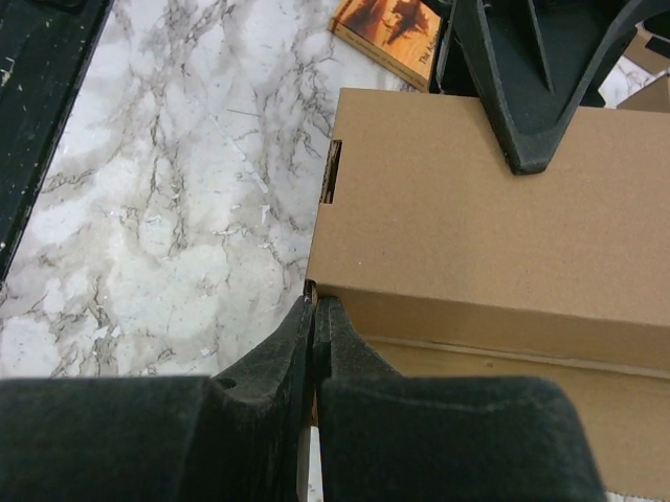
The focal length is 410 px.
Do you think pixel column 455, row 227 or pixel column 643, row 81 is closer to the camera? -> pixel column 455, row 227
Which one's nearer, pixel column 254, row 162 or pixel column 174, row 396? -> pixel column 174, row 396
Check: pixel column 481, row 116 nearer than 0.1 m to camera? Write 1 for yes and 0 for no. -> 0
Say the depth of pixel column 165, row 220. Report lengths in m. Leave out the unit. -> 0.345
Is pixel column 639, row 321 more distant from the camera than 0.08 m? Write 1 for yes and 0 for no. -> 1
How far is it from pixel column 455, row 227 over to pixel column 165, row 220, in m? Leave out the unit. -> 0.274
For the log: distance between pixel column 174, row 396 and pixel column 639, row 321, in m? Leave out the unit. -> 0.144
Can you estimate how far pixel column 643, row 81 is from pixel column 481, row 116, in m? Leave out the unit. -> 0.594
